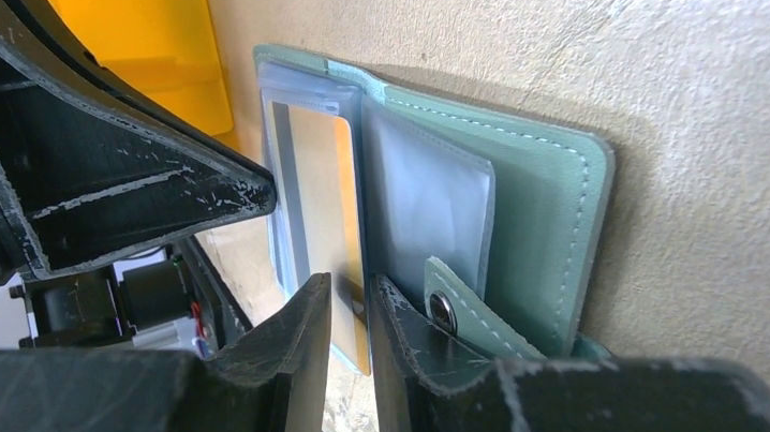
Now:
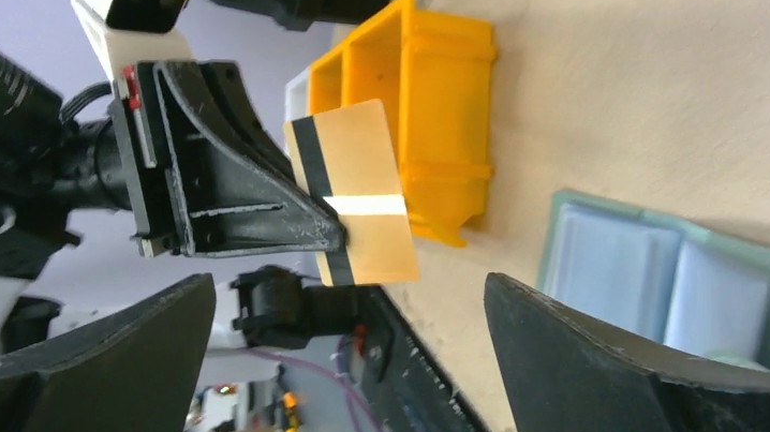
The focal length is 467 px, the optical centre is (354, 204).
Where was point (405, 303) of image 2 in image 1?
[221, 266]
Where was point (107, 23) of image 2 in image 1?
out of view
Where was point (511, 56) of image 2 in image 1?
out of view
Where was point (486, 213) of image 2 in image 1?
[233, 130]
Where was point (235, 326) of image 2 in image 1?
[24, 347]
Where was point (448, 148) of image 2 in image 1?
[141, 45]
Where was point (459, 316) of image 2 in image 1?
[251, 269]
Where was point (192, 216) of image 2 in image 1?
moved
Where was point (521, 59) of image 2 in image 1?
out of view
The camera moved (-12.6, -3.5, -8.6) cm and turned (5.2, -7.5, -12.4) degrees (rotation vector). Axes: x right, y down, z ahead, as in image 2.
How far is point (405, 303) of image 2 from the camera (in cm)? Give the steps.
In image 1: (221, 266)
Lens distortion: small
Corrected for the turn = (221, 266) rotated by (-5.2, 7.5, 12.4) degrees = (269, 284)
Shift in x = 269 - 405 = -136 px
Pixels from centre = 269 - 354 = -85 px
Depth = (focal length * move right - pixels from centre * move ahead) / shift = (467 * (-12.6) - (-85) * (-8.6)) / (-136) = (-5884.2 - 731) / (-136) = -6615.2 / (-136) = 48.6 cm
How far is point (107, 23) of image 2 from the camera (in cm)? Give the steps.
In image 1: out of view, so can't triangulate
Depth by eye: about 22.3 cm
